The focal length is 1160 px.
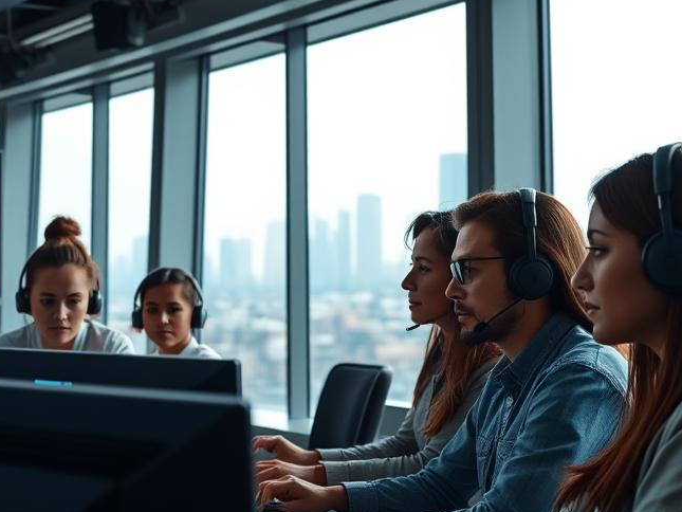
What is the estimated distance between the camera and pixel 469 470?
2.26 m

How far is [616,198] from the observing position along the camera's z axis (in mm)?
1459

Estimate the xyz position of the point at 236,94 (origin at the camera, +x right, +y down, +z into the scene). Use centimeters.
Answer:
(-55, -85, 611)

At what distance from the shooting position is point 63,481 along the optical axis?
79 centimetres

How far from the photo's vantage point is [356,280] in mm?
5339

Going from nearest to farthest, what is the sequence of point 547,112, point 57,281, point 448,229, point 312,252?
point 448,229, point 57,281, point 547,112, point 312,252

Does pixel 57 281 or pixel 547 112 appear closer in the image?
pixel 57 281

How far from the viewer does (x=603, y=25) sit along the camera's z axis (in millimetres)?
4343

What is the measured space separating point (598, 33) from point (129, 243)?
3.46m

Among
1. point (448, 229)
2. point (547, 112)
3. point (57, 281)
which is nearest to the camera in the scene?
point (448, 229)

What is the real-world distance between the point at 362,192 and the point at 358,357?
0.75 meters

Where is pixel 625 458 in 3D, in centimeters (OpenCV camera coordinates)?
(33, 24, 137)

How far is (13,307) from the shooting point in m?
7.91

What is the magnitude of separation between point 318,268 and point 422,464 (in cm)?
303

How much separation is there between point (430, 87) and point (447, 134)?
24cm

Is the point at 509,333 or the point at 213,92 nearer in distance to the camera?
the point at 509,333

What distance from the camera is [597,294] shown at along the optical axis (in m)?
1.48

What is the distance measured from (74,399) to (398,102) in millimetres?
4377

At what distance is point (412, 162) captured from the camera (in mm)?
5002

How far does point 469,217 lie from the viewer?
2.16 metres

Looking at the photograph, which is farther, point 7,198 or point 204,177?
point 7,198

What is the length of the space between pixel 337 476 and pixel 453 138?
2506 millimetres

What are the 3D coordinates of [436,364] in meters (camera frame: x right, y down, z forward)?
(0.22, 0.25, 2.72)
